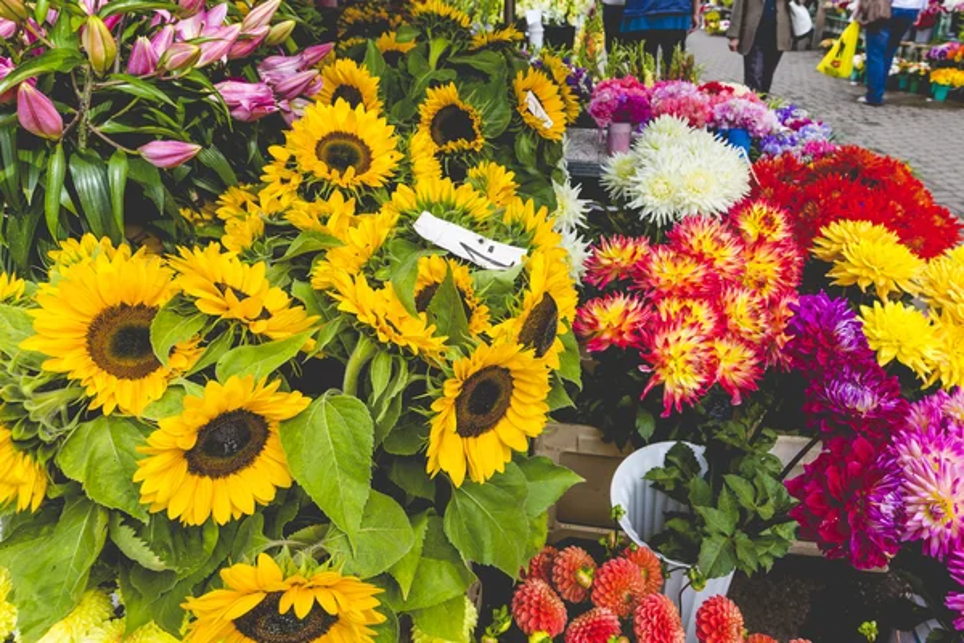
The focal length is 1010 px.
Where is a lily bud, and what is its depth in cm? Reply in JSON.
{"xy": [169, 153], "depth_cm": 105.4}
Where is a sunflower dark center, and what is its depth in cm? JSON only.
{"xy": [228, 444], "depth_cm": 85.9}
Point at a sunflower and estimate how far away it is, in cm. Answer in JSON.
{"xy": [110, 330], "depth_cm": 88.2}
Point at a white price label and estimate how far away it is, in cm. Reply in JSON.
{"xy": [468, 243], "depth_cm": 96.7}
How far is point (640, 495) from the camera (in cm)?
138.7
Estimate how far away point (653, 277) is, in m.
1.340
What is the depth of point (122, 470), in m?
0.871
